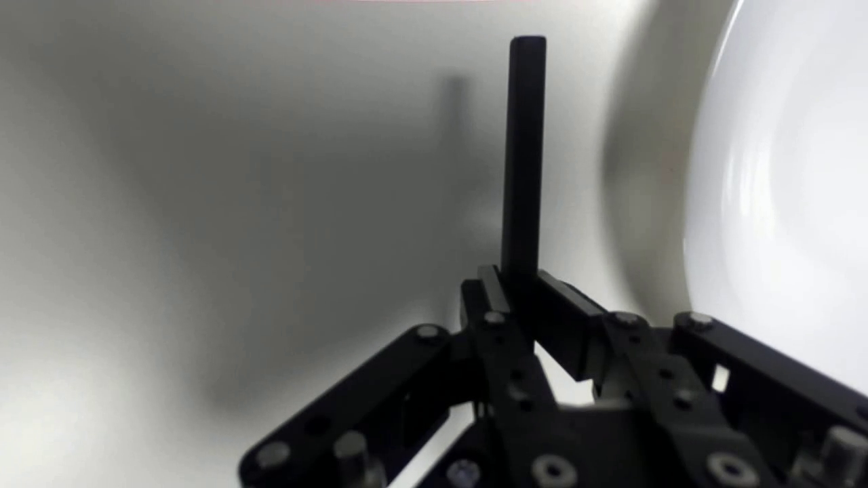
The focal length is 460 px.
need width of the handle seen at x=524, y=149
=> It measures about 0.4 inches.
